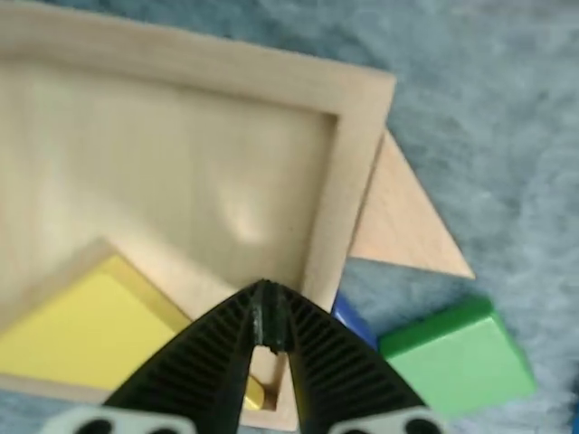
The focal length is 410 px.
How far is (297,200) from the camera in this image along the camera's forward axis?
0.107 m

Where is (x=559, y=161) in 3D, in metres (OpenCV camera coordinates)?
(0.064, -0.014, 0.100)

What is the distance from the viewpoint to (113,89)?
96 millimetres

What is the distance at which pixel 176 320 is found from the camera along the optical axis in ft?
0.405

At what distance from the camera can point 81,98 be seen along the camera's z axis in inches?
3.81

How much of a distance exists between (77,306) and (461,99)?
4.62 inches

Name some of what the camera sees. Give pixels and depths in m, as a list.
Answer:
- plain wooden triangle [398, 221]: 0.106 m

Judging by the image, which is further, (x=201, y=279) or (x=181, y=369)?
(x=201, y=279)

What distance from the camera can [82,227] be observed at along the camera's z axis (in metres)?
0.113

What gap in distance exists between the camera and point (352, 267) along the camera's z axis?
0.117m

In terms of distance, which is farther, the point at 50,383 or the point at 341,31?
the point at 50,383

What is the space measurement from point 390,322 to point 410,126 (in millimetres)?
62

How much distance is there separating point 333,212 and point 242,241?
33mm

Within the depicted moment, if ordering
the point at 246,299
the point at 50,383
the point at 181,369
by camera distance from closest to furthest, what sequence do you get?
the point at 181,369
the point at 246,299
the point at 50,383

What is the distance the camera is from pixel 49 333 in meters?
0.124

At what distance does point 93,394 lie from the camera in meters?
0.136

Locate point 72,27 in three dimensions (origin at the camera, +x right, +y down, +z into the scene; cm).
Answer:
(-4.6, -3.8, 8.2)

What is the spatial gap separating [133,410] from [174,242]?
4.8 centimetres
